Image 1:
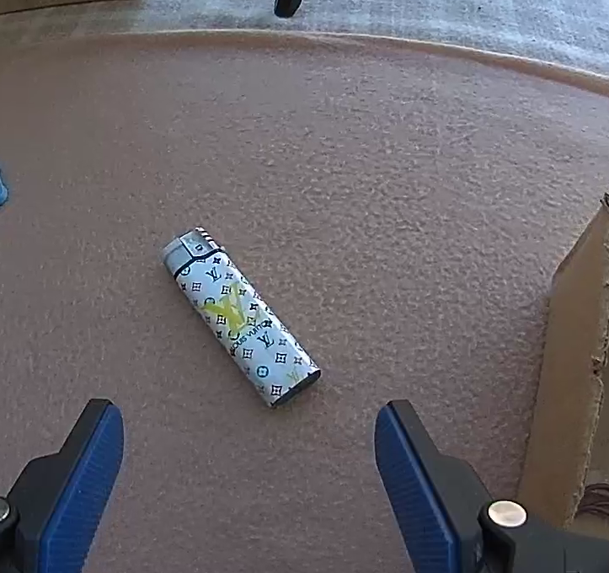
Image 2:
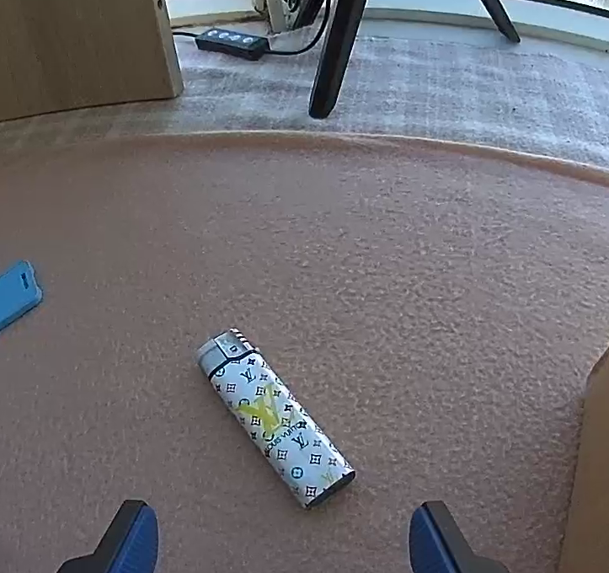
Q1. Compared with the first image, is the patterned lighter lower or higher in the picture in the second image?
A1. Lower.

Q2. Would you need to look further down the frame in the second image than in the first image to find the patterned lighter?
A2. Yes.

